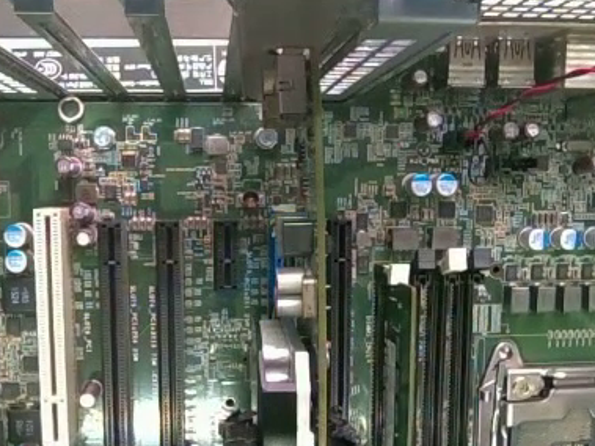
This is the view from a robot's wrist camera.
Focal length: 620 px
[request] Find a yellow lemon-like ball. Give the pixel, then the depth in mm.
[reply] not in frame
[request] At which pixel can you see the motherboard, and how far away, in mm?
[reply] 214,179, 225 millimeters
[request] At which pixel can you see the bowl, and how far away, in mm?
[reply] not in frame
